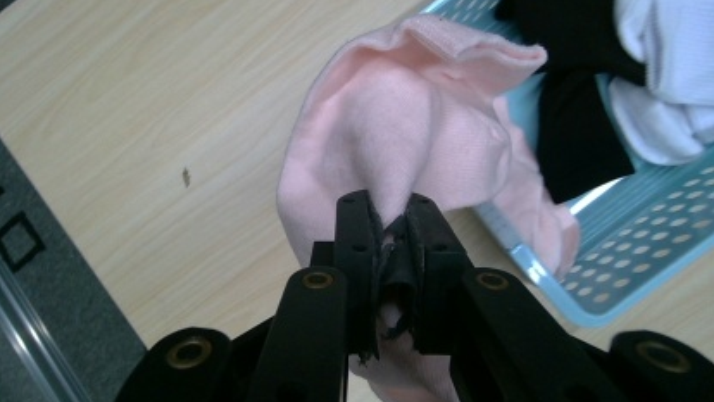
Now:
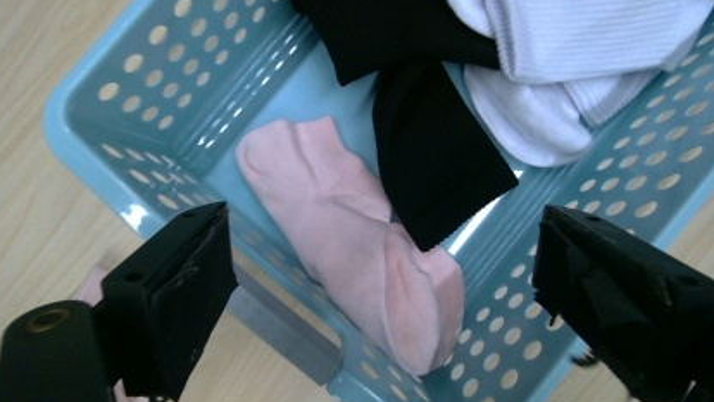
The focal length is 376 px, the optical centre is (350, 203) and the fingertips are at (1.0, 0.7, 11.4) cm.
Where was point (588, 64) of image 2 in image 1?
[713, 95]
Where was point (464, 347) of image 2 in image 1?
[576, 274]
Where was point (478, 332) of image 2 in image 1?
[588, 265]
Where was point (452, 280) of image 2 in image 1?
[572, 229]
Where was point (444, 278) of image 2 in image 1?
[567, 226]
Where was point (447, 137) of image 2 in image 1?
[588, 129]
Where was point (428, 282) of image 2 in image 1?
[557, 224]
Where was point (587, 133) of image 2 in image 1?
[699, 145]
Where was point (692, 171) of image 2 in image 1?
out of view
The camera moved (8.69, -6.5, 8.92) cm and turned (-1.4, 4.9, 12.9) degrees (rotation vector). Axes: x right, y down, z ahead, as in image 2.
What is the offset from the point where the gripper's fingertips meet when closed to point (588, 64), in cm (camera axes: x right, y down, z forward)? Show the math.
In image 1: (713, 95)
Lens distortion: small
Corrected for the turn = (713, 95) rotated by (1.4, -4.9, -12.9) degrees = (628, 23)
Shift in y = 23 - 64 = -41 px
Pixels from centre = 23 - 203 = -180 px
Depth = (focal length × move down - pixels from centre × move ahead) / shift = (376 × (-6.5) - (-180) × 8.92) / (-41) = (-2444 - (-1605.6)) / (-41) = -838.4 / (-41) = 20.4 cm
Right of the camera ≈ 13.1 cm
Down from the camera ≈ -7.7 cm
Offset = (right, down, depth) - fingertips = (13.1, -7.7, 20.4) - (1.0, 0.7, 11.4) = (12.1, -8.4, 9.0) cm
Would the fingertips close on that exact spot? no
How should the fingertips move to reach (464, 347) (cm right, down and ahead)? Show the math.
In image 1: (576, 274)
Lens distortion: small
Corrected for the turn = (576, 274) rotated by (1.4, -4.9, -12.9) degrees = (542, 215)
Shift in y = 215 - 347 = -132 px
Pixels from centre = 215 - 203 = 12 px
Depth = (focal length × move down - pixels from centre × move ahead) / shift = (376 × (-6.5) - 12 × 8.92) / (-132) = (-2444 - 107.04) / (-132) = -2551.04 / (-132) = 19.3 cm
Right of the camera = (x - centre x) × depth / focal length = (464 - 350) × 19.3 / 376 = 5.9 cm
Down from the camera = (y - centre y) × depth / focal length = (347 - 203) × 19.3 / 376 = 7.4 cm
Offset = (right, down, depth) - fingertips = (5.9, 7.4, 19.3) - (1.0, 0.7, 11.4) = (4.9, 6.7, 7.9) cm
Would the fingertips close on that exact spot? no
